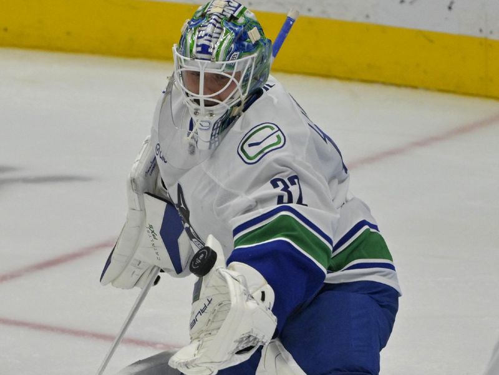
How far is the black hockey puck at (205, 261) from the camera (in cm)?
1391.7
